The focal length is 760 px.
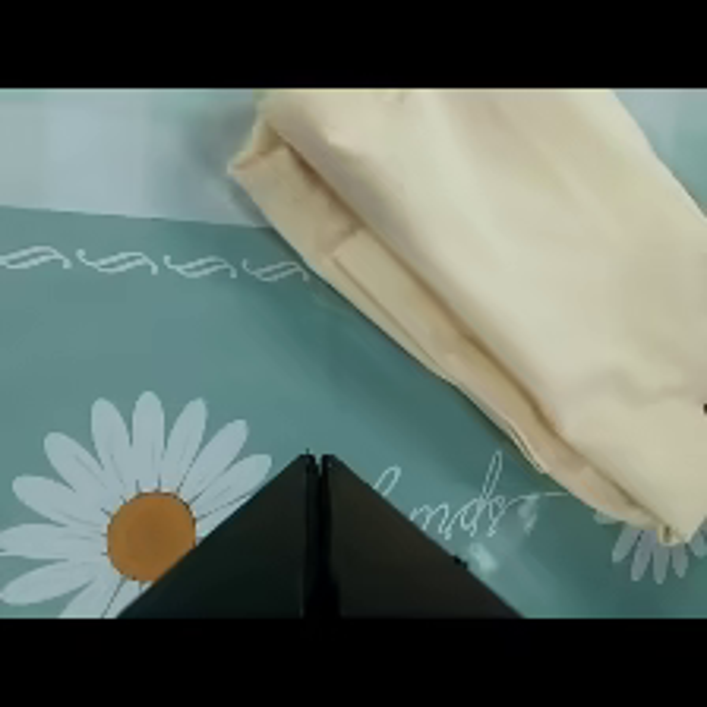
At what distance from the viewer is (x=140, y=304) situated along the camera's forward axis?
309 millimetres

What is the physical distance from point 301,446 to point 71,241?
0.434ft

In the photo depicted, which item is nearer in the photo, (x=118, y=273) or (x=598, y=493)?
(x=118, y=273)

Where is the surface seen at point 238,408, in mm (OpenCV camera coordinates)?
(-40, 19, 330)

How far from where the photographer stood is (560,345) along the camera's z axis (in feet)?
1.176

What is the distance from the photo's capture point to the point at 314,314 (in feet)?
1.132

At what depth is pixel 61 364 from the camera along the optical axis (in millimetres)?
296

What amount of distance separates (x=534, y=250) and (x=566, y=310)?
0.033m

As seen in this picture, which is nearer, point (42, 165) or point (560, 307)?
point (42, 165)

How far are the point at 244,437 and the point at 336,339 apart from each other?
0.062m

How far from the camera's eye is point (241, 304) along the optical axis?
329 millimetres

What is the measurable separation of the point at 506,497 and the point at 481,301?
4.67 inches

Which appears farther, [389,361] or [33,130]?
[389,361]

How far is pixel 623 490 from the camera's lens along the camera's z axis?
391 millimetres

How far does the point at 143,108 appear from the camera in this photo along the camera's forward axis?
0.306 metres

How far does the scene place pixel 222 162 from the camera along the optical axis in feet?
1.056

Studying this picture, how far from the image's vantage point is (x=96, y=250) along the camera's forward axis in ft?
0.985

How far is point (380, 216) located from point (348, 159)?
0.028 meters

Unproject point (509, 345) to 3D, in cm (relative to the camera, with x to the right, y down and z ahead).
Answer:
(8.3, -0.9, 34.9)

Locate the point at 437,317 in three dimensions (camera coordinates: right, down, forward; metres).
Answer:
(0.050, -0.023, 0.356)

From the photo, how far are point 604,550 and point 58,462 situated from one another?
306mm
